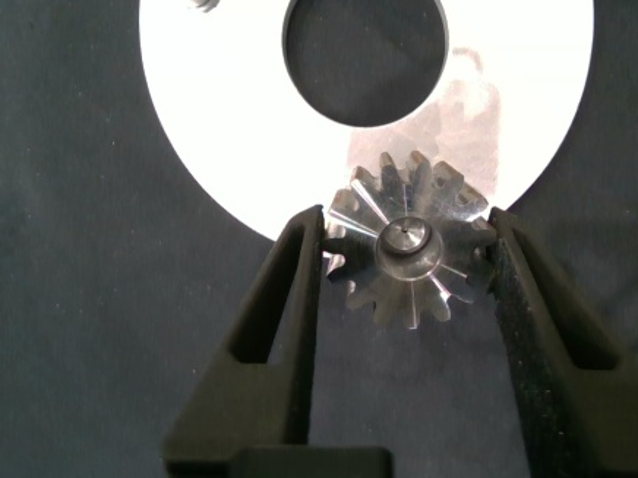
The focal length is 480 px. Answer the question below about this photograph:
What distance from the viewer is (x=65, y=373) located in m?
0.186

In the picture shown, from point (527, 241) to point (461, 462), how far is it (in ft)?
0.391

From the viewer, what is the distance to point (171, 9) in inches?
5.73

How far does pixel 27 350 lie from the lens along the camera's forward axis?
0.607 ft

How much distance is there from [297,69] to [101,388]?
137 millimetres

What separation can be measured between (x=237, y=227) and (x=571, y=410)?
0.122 metres

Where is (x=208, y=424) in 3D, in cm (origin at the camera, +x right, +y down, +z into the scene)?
(-1.6, 2.7, 7.0)

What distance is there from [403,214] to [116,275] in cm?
11.2

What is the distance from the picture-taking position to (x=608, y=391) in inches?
2.72

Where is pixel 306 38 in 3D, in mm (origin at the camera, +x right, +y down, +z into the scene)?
(-4, -63, 150)

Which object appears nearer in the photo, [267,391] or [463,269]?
[267,391]

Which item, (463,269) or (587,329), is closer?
(587,329)

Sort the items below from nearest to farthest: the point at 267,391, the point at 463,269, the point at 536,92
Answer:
the point at 267,391 < the point at 463,269 < the point at 536,92

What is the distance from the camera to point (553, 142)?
0.142 m

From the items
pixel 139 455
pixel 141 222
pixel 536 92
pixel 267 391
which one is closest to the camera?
pixel 267 391

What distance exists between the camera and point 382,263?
0.382ft

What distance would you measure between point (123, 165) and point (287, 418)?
124mm

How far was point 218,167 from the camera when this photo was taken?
15.5 cm

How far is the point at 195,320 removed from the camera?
0.176 metres

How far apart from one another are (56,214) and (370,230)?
0.384 ft

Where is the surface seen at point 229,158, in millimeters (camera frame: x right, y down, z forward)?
(-28, -26, 154)

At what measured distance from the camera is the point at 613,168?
0.150m
